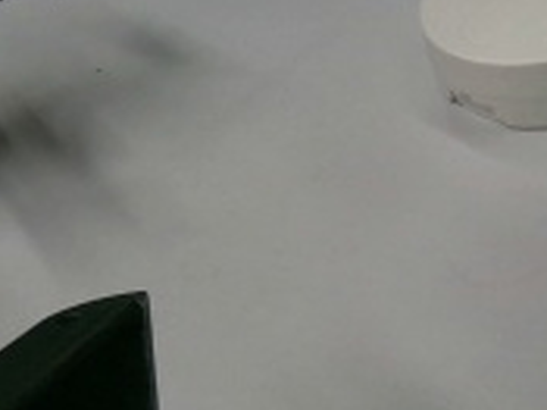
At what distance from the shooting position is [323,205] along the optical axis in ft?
0.862

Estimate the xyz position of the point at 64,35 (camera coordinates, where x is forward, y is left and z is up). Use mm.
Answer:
(470, 127, 105)

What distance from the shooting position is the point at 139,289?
0.277m

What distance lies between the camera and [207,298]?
0.843 feet

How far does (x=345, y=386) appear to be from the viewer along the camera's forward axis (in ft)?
0.671

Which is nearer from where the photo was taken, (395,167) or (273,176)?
(395,167)

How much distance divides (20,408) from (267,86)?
27.7 cm

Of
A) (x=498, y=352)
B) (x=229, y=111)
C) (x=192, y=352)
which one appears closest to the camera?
(x=498, y=352)

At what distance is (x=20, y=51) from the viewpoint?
48.2cm

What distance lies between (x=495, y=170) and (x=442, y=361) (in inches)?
3.06

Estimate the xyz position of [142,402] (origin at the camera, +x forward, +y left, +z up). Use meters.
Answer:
(0.091, 0.017, -0.026)

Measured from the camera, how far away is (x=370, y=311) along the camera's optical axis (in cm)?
21.9

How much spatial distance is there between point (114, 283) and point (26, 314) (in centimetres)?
4.0

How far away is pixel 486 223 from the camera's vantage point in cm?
22.2

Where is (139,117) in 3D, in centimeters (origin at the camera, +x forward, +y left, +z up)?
(36.6, 6.5, 4.3)

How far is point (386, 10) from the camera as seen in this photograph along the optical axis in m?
0.336

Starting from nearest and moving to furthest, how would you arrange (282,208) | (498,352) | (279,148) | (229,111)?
(498,352) < (282,208) < (279,148) < (229,111)

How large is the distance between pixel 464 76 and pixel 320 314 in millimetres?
100

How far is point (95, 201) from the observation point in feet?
1.085

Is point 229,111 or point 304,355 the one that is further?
point 229,111

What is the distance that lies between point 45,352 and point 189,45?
1.088 ft

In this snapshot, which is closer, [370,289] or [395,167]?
[370,289]

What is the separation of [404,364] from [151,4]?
1.056ft
